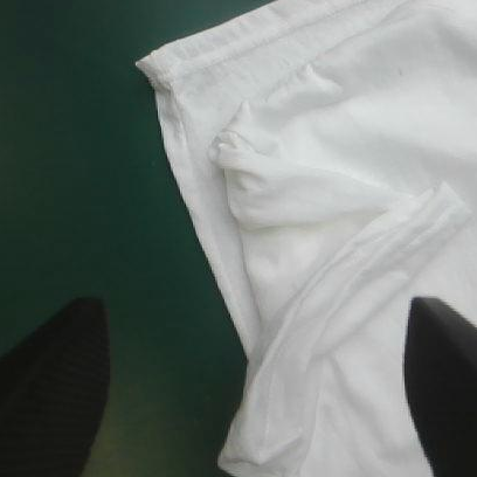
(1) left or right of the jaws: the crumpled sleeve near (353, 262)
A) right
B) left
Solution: A
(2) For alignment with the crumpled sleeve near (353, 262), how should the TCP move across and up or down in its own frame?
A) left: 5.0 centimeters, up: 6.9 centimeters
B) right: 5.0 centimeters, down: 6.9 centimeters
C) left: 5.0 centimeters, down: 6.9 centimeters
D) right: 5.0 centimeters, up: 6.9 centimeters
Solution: B
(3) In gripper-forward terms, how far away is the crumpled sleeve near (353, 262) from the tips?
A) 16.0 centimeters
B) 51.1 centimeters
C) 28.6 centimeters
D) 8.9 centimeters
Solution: A
